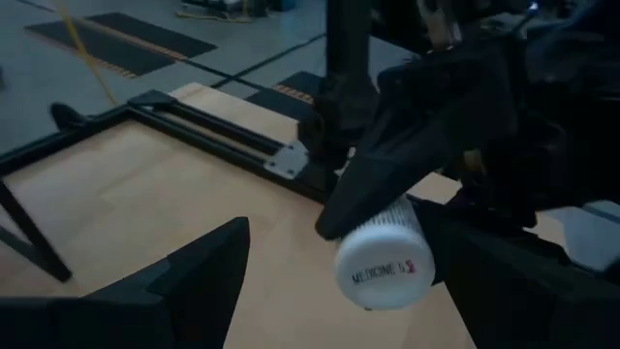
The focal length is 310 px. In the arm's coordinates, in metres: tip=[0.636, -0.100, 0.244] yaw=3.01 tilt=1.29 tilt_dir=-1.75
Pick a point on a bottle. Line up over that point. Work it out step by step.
Bottle: pixel (384, 263)
Where the gripper would land: (341, 232)
Error right in the picture: about 0.015 m
Error up in the picture: about -0.007 m
Picture right, in the arm's axes = (cos(yaw), sin(yaw)) = (cos(3.01), sin(3.01)) = (-0.991, 0.131)
Picture up, in the arm's axes = (-sin(yaw), cos(yaw)) = (-0.131, -0.991)
Move = error right * picture right + error up * picture up = 0.015 * (-0.991, 0.131) + (-0.007) * (-0.131, -0.991) = (-0.014, 0.009) m
New position = tip + move = (0.636, -0.100) + (-0.014, 0.009) = (0.622, -0.091) m
Distance to move = sqrt((-0.014)^2 + 0.009^2) = 0.017 m
Lined up before moving (within 0.02 m)? 0.017 < 0.02, so yes
